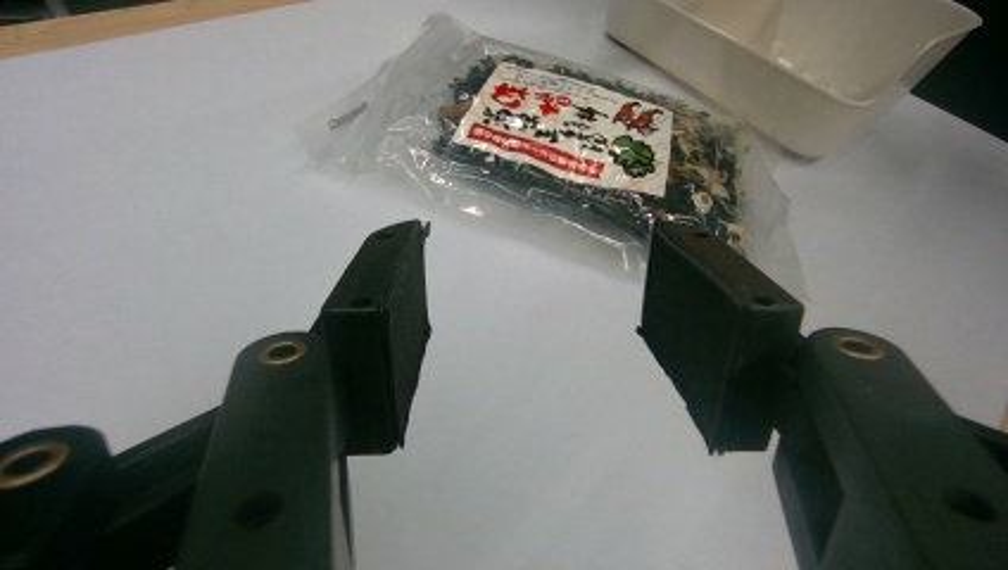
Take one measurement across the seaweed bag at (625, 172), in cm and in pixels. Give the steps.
Actual size ≈ 27.8 cm
Endpoints: (365, 85), (786, 227)
Size in pixels = √((786 - 365)² + (227 - 85)²) = 444 px
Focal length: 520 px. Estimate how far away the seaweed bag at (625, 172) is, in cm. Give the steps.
Distance from the camera = focal length · actual size / size in pixels = 520 · 27.8 / 444 = 32.6 cm
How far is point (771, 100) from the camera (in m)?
0.36
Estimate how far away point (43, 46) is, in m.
0.31
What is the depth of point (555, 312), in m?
0.25
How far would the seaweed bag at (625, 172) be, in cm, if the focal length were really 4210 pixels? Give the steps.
Distance from the camera = focal length · actual size / size in pixels = 4210 · 27.8 / 444 = 263.6 cm
